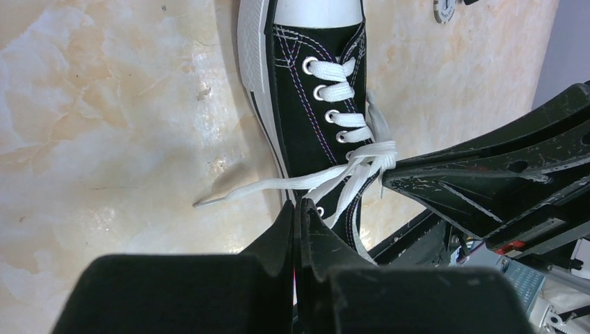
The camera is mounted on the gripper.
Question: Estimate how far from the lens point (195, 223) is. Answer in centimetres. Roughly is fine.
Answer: 19 cm, roughly.

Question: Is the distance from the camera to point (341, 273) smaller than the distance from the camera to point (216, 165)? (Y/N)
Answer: Y

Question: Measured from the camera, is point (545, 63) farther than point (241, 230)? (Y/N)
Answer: Y

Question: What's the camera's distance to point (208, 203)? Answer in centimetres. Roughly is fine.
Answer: It's about 19 cm away.

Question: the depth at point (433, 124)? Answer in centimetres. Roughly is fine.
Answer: It's about 36 cm away.

